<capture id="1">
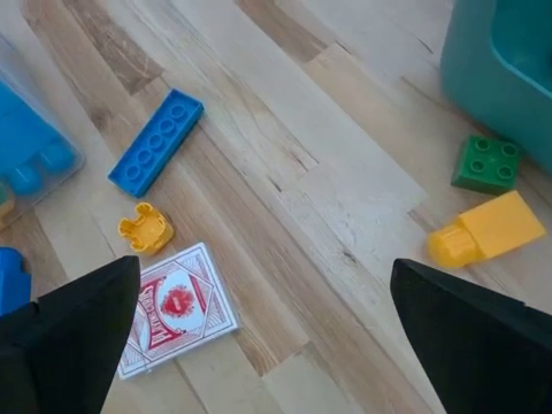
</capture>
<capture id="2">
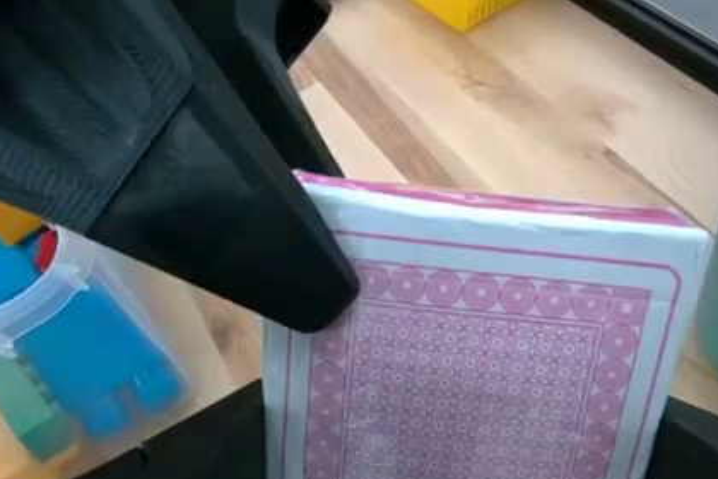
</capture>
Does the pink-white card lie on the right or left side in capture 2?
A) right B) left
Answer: A
